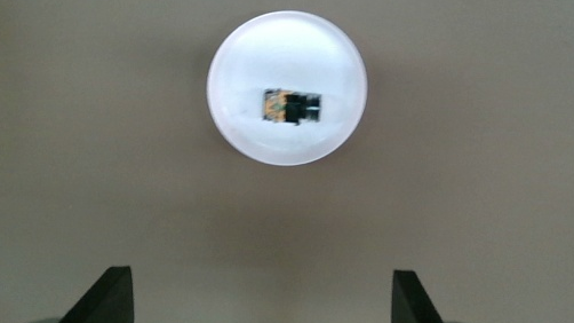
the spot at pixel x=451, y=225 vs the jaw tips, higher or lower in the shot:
higher
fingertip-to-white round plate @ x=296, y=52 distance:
382 mm
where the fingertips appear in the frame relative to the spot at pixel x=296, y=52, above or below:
below
